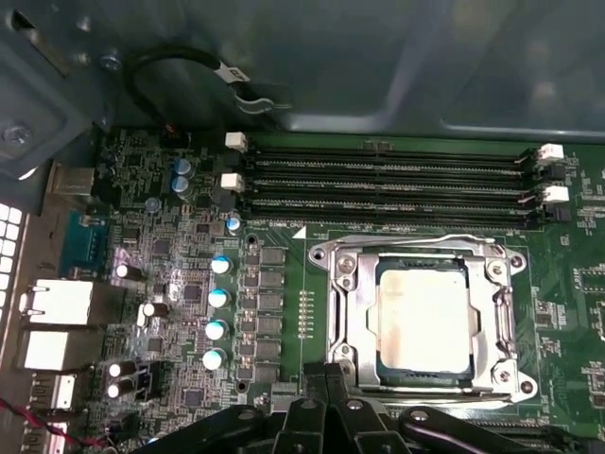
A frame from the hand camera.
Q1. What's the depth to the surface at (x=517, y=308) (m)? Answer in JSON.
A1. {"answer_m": 0.173}

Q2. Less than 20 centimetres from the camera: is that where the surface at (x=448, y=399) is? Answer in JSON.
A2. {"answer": true}

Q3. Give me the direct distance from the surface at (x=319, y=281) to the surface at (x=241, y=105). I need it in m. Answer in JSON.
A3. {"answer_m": 0.088}

